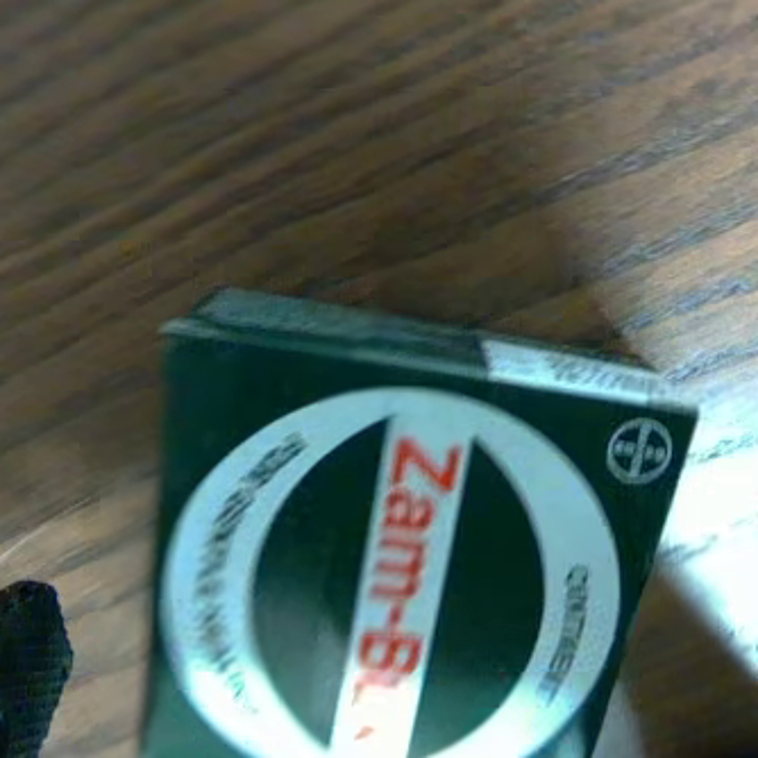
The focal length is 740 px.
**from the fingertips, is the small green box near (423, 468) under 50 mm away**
Yes

